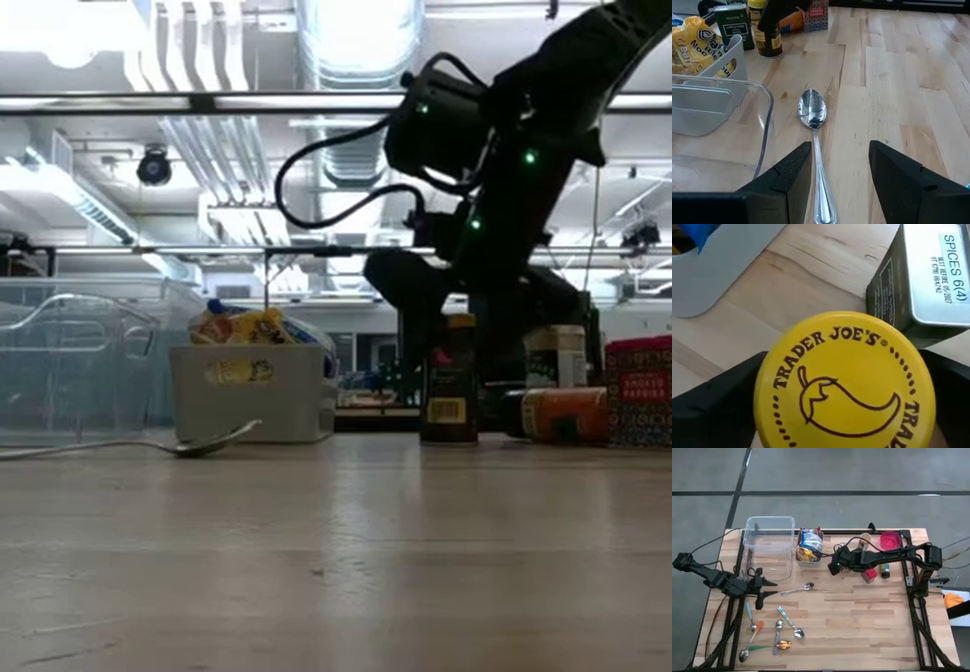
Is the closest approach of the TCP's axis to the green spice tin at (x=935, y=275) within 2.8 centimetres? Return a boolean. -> False
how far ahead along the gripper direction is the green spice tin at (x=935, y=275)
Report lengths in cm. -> 0.9
